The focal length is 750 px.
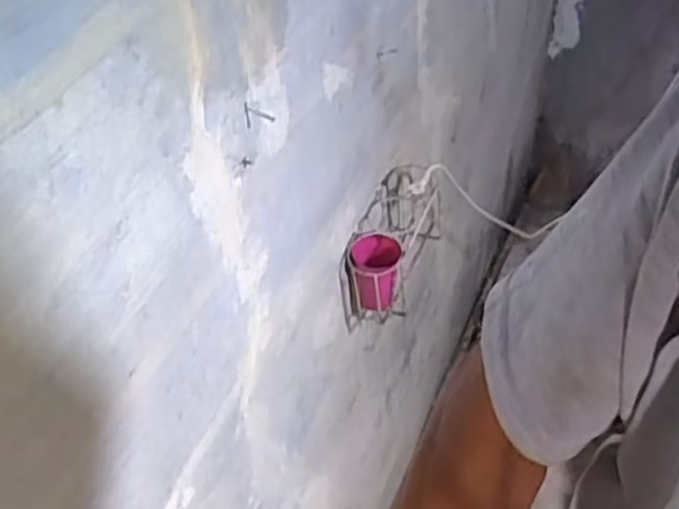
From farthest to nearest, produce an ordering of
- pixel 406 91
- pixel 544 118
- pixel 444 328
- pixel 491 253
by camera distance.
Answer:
pixel 544 118 → pixel 491 253 → pixel 444 328 → pixel 406 91

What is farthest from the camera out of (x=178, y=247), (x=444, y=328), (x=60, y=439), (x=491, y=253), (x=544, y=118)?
(x=544, y=118)

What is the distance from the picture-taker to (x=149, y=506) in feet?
2.472

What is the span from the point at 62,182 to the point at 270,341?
47.4cm

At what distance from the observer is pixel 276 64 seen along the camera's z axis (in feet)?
2.546

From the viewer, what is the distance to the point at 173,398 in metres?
0.756

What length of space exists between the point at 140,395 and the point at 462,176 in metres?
1.208

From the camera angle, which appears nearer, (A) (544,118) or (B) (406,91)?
(B) (406,91)

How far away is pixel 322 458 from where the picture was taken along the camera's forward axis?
1.281 meters

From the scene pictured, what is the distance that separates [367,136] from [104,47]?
0.633 m

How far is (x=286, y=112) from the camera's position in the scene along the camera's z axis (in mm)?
823

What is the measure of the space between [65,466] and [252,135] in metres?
0.362

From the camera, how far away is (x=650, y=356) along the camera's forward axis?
31.0 centimetres

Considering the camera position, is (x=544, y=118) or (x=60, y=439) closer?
(x=60, y=439)

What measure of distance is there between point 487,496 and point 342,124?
2.304 ft

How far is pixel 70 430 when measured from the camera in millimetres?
595

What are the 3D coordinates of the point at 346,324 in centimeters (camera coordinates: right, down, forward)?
(1.2, 11.7, 125.1)

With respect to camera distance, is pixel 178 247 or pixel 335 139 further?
pixel 335 139

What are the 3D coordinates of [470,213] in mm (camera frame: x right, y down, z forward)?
(336, -107, 1930)

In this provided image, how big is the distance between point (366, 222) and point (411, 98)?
21.6 cm

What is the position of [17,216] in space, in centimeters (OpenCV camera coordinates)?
(-21.4, -2.5, 48.9)

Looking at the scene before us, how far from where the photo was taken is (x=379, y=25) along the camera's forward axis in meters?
1.021

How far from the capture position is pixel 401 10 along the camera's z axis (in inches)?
42.57
